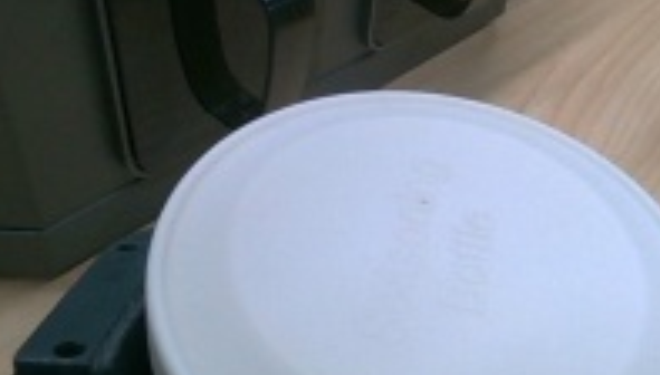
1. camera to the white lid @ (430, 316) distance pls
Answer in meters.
~0.058 meters.
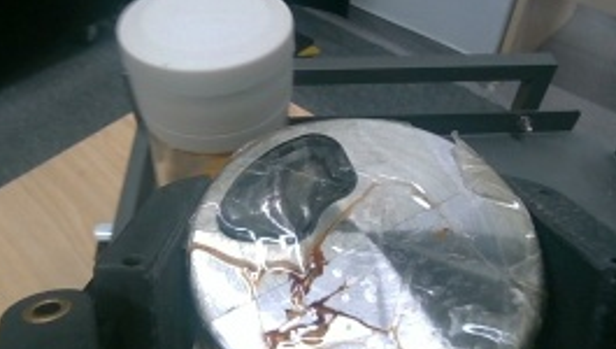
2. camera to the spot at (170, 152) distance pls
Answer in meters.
~0.177 meters.
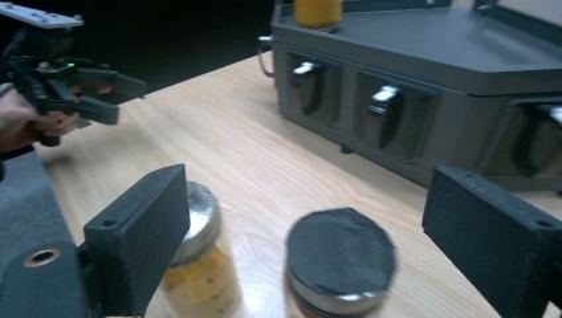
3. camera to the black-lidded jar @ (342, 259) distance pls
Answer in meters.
~0.139 meters.
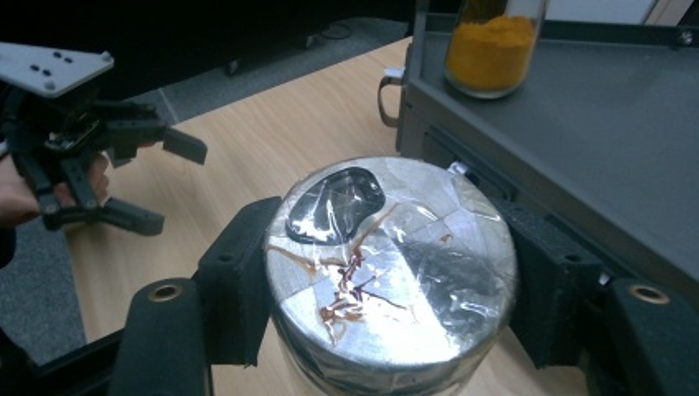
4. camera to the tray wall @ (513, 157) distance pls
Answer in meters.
~0.224 meters.
